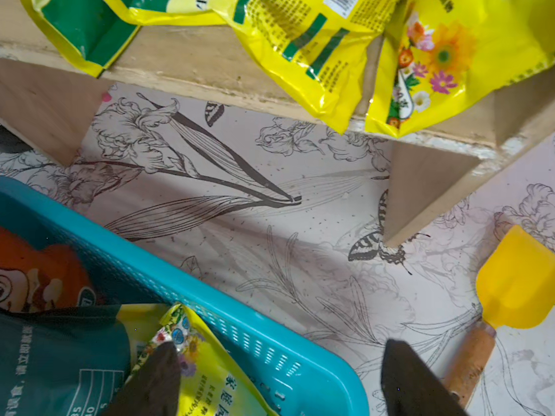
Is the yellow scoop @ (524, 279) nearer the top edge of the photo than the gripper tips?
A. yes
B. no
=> A.
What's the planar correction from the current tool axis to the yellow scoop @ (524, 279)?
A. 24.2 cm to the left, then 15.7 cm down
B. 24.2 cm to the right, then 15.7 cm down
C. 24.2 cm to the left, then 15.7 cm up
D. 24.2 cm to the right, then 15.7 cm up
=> B.
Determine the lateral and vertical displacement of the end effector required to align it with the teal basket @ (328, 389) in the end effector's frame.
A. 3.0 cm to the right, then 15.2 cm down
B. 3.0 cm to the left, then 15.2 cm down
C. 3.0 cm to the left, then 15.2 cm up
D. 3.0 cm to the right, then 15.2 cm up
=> A.
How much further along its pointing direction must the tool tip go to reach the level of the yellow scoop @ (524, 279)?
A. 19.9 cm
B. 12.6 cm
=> A.
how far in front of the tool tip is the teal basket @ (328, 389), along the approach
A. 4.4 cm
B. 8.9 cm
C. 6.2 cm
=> B.
